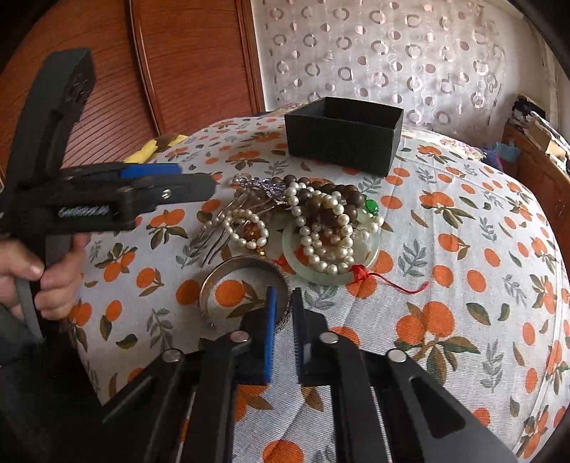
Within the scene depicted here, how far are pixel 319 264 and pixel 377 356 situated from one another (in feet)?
0.267

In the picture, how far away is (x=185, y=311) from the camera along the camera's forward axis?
0.134 metres

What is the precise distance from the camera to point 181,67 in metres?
0.672

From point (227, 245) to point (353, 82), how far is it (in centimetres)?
210.1

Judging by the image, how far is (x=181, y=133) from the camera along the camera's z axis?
2.758 feet

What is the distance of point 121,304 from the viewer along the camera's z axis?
139 mm

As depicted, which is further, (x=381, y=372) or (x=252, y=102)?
(x=252, y=102)

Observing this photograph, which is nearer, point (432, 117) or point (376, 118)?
point (376, 118)

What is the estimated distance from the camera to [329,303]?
0.129 m

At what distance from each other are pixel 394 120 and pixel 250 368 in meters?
0.328

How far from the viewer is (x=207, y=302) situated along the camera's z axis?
5.44 inches

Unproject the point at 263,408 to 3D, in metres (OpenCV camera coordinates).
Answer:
(-0.011, 0.088, 0.090)

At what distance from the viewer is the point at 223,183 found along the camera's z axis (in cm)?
23.9

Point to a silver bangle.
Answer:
(230, 268)

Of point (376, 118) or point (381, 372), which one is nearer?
point (381, 372)

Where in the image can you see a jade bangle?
[331,274]

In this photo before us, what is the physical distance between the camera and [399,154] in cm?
25.3

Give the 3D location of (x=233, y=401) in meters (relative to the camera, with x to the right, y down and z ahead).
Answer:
(-0.014, 0.046, 0.049)

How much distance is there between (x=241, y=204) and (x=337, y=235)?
3.75 inches

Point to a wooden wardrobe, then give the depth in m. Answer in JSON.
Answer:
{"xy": [200, 64], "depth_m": 0.749}
